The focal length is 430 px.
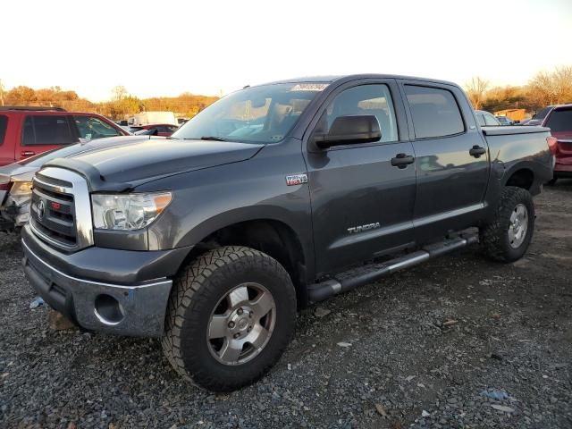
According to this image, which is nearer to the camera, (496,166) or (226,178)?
(226,178)

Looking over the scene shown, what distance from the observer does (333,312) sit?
362 cm

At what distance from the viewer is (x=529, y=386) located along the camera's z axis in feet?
8.48

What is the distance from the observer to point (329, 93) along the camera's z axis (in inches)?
121

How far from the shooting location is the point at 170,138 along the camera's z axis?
3.46 m

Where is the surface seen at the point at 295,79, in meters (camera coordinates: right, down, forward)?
(0.08, -1.10, 3.55)

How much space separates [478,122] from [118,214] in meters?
3.58

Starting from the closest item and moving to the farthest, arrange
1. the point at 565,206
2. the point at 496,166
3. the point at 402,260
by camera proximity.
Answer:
the point at 402,260
the point at 496,166
the point at 565,206

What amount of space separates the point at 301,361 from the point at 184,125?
2237mm

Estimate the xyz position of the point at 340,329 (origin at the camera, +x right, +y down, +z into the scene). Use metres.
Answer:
(0.42, 0.88, 3.32)

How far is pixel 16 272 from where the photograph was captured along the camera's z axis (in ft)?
15.2

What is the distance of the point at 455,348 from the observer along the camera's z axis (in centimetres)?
304

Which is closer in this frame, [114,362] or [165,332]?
[165,332]

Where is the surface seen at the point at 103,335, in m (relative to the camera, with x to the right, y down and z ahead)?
(-1.34, 0.89, 3.20)

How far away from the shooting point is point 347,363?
2857 mm

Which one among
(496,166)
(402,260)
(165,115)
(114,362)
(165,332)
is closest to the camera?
(165,332)

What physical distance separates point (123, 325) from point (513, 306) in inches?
124

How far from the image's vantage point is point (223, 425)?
2.28 metres

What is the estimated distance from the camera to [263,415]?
237 centimetres

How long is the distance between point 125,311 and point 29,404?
0.87 meters

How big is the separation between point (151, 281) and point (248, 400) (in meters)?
0.91

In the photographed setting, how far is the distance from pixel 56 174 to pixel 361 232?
202cm
